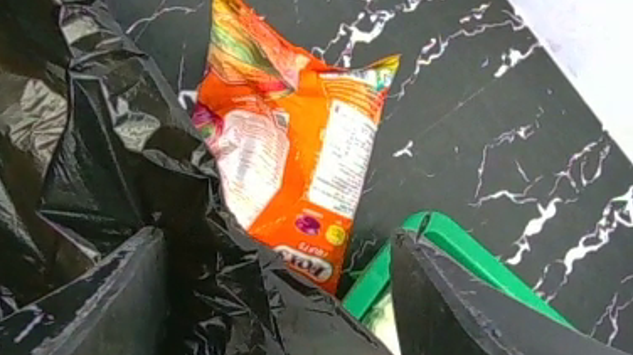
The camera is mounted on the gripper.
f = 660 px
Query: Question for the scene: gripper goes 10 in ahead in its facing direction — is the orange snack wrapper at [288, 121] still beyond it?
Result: No.
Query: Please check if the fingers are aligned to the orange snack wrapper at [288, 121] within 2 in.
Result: No.
